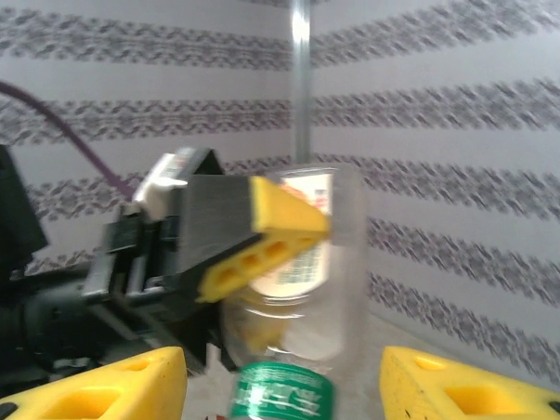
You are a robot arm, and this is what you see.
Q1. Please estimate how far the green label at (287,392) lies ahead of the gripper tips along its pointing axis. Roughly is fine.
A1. 16 millimetres

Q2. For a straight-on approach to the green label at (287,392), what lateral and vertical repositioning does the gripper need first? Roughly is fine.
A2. right 2 millimetres, down 30 millimetres

